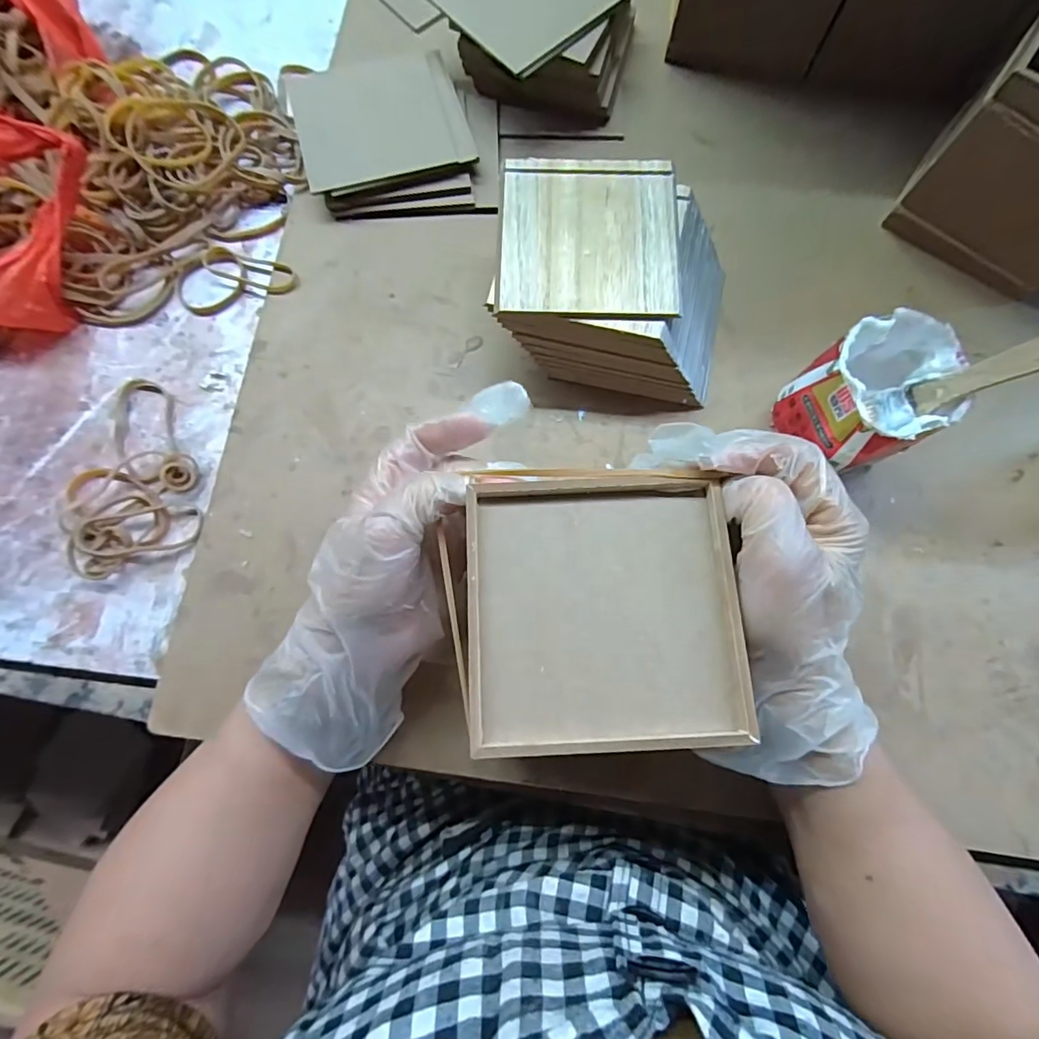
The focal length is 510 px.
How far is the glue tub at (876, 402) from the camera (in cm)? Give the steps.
Opposite edges: (774, 429), (956, 336)
True span: about 12.2 cm
Span in the image = sqrt((956 - 774)^2 + (429 - 336)^2) = 204 px
Depth = focal length * true span / span in the image = 510 * 12.2 / 204 = 30.5 cm
